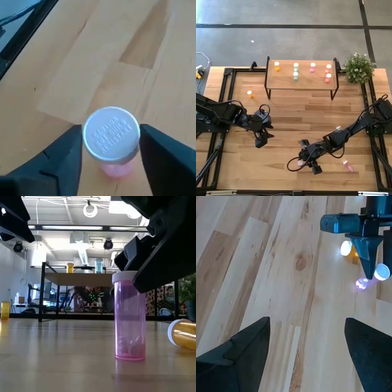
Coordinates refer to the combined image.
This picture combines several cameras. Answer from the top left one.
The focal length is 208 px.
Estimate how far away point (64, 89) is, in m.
0.18
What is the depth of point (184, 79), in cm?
17.1
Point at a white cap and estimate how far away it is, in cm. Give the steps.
Position in the image: (111, 133)
Edge pixels: (111, 106), (111, 164)
Size in pixels = 164 - 106 = 58 px
Actual size ≈ 2.7 cm
Depth = focal length × actual size / size in pixels = 208 × 2.7 / 58 = 9.7 cm
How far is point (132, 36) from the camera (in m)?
0.20
